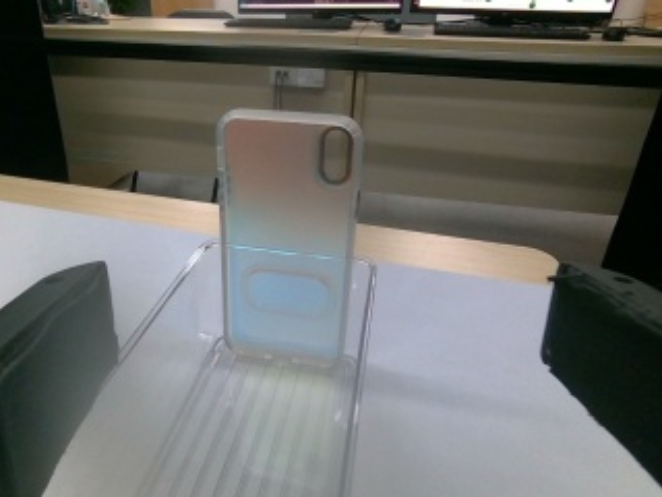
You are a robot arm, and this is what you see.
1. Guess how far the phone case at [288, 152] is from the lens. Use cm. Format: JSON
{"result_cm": 22.4}
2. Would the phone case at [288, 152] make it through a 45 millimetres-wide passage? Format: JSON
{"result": false}
